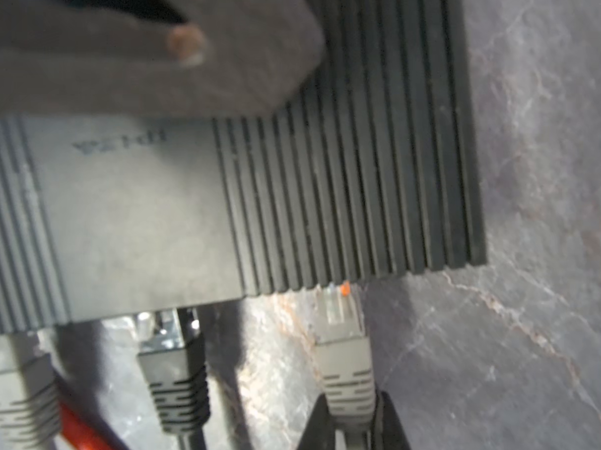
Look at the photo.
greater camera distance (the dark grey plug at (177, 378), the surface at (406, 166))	dark grey plug at (177, 378)
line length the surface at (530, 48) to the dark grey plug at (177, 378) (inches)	5
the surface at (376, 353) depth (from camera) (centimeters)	10
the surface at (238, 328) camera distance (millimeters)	103
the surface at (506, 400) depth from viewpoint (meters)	0.09
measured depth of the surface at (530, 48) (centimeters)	8
